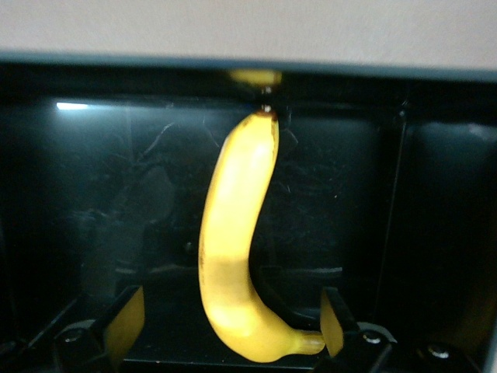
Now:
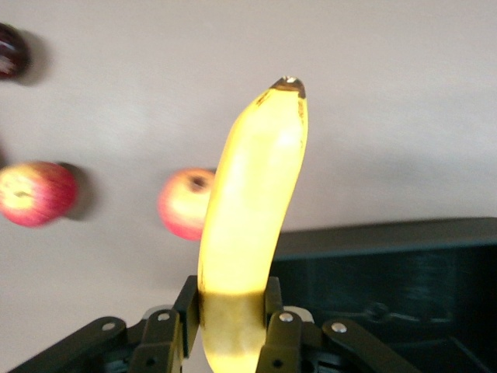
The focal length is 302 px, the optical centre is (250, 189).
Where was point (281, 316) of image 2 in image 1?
on the gripper
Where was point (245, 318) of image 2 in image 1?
moved
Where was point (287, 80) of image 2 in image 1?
moved
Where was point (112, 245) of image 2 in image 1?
out of view
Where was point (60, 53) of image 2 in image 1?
out of view
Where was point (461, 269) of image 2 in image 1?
[321, 126]
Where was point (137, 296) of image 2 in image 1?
out of view
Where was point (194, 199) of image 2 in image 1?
out of view
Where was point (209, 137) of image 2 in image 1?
out of view
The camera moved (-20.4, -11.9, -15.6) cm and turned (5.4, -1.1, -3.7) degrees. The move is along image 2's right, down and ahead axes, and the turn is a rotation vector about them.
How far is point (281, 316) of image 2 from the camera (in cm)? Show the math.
Same point in image 1: it moves with the camera, so can't triangulate
Depth by eye ≈ 11.9 cm
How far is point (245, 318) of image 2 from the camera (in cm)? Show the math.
Same point in image 1: it moved, so can't triangulate
Depth by eye ≈ 13.7 cm
